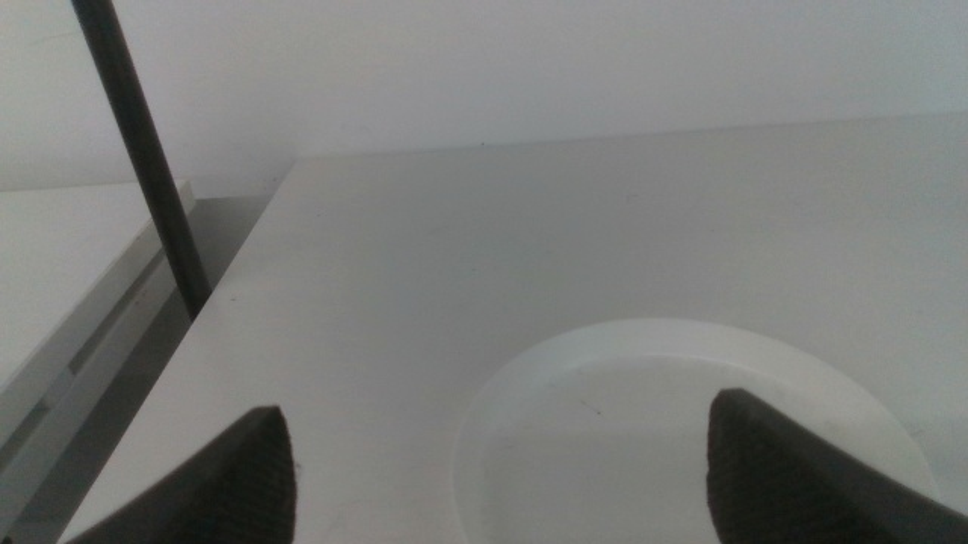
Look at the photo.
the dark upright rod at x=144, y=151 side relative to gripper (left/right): Left
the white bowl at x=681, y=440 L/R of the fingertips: Right
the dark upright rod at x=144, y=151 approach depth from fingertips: 289mm
